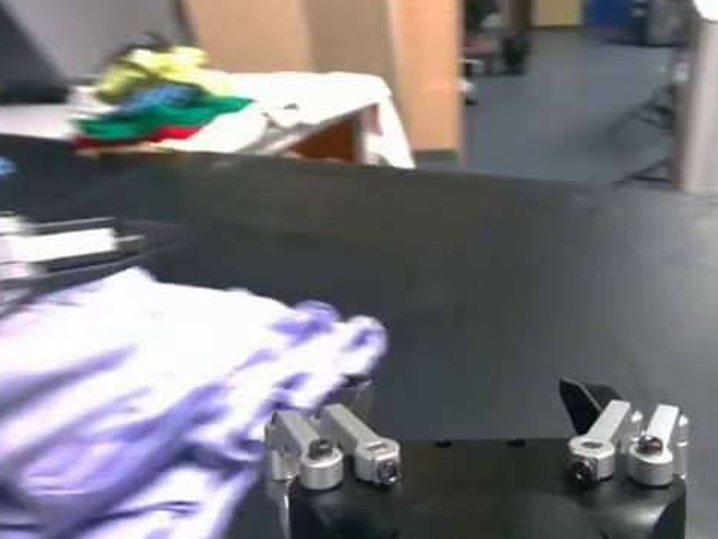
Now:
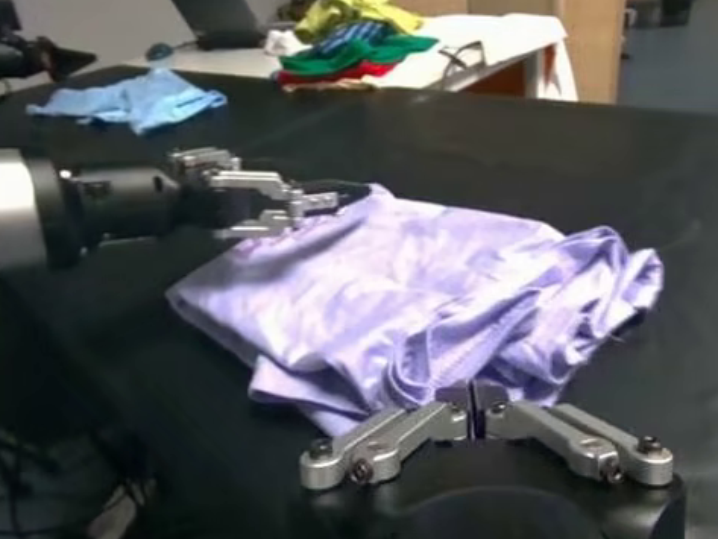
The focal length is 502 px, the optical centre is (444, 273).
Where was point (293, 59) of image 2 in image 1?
[90, 123]
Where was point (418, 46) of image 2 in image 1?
[230, 107]
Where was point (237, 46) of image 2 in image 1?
[39, 100]
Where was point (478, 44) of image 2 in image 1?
[294, 106]
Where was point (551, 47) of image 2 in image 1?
[375, 106]
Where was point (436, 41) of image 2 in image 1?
[250, 102]
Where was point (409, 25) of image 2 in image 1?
[215, 87]
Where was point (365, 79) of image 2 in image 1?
[167, 143]
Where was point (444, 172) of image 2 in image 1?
[223, 244]
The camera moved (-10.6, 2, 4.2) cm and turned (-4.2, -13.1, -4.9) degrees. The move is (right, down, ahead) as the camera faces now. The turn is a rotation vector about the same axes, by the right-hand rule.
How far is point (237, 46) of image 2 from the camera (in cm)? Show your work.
Match in image 1: (39, 100)
Lens distortion: small
Without the rotation = (39, 100) rotated by (4.2, 13.1, 4.9) degrees = (208, 58)
Shift in x = 208 - 237 = -29 px
Pixels from centre = 208 - 444 = -236 px
Depth = (focal length * move right - pixels from centre * move ahead) / shift = (502 * (-10.6) - (-236) * 4.2) / (-29) = (-5321.2 - (-991.2)) / (-29) = -4330 / (-29) = 149.3 cm
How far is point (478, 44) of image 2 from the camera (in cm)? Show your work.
Match in image 1: (294, 106)
Lens distortion: small
Without the rotation = (294, 106) rotated by (4.2, 13.1, 4.9) degrees = (426, 64)
Shift in x = 426 - 478 = -52 px
Pixels from centre = 426 - 444 = -18 px
Depth = (focal length * move right - pixels from centre * move ahead) / shift = (502 * (-10.6) - (-18) * 4.2) / (-52) = (-5321.2 - (-75.6)) / (-52) = -5245.6 / (-52) = 100.9 cm
